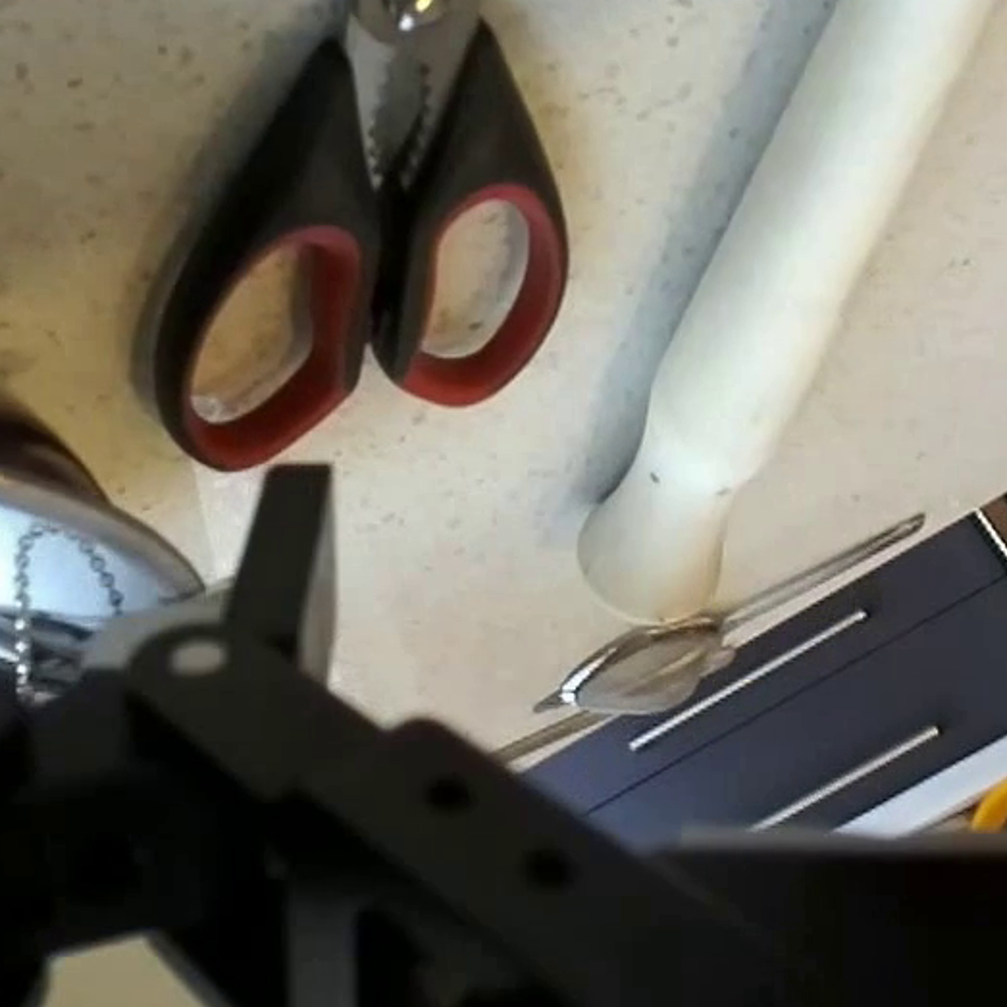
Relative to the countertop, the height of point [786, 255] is 3.0 cm.
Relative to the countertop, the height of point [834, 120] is 2.5 cm.
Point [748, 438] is 3.8 cm above the countertop.
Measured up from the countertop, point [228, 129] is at 0.0 cm.
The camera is 17.0 cm above the countertop.
